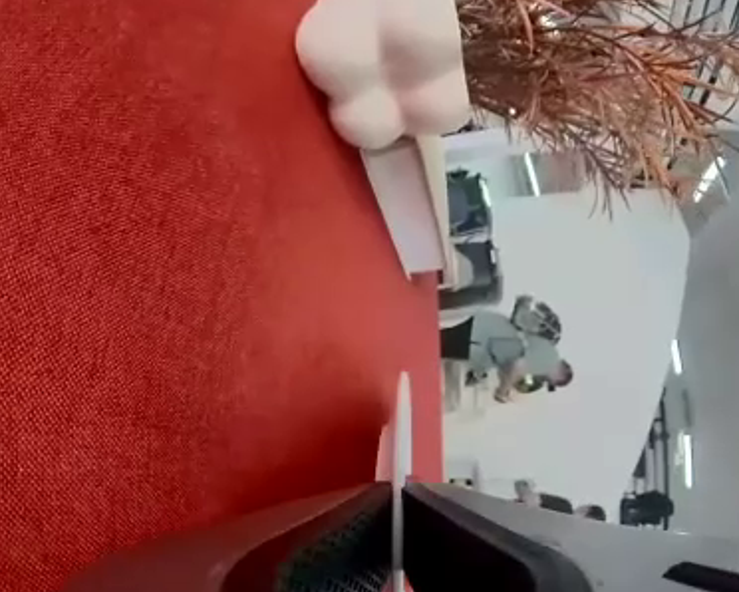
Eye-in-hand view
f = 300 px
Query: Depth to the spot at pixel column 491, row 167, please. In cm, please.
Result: Its depth is about 396.1cm.
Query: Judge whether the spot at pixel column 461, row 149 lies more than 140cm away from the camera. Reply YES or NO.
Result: YES
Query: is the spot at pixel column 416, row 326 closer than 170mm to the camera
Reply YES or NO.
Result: NO
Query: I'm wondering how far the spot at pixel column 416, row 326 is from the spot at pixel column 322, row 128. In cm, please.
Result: Looks like 24.9cm.
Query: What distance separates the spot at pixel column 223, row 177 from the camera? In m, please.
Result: 0.090m from the camera.
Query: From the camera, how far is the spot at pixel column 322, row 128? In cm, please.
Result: Close to 16.4cm.
